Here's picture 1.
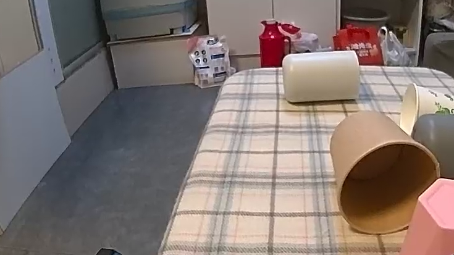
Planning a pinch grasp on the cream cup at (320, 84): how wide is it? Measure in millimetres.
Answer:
70 mm.
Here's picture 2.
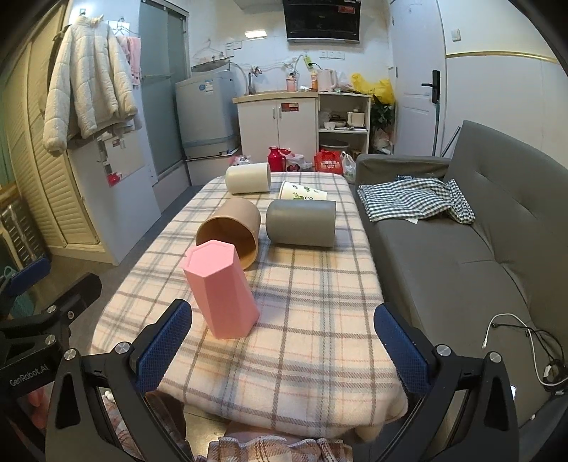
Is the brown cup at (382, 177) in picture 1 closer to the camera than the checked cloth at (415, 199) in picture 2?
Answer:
Yes.
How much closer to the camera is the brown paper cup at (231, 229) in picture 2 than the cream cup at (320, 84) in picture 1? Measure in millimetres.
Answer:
148 mm.
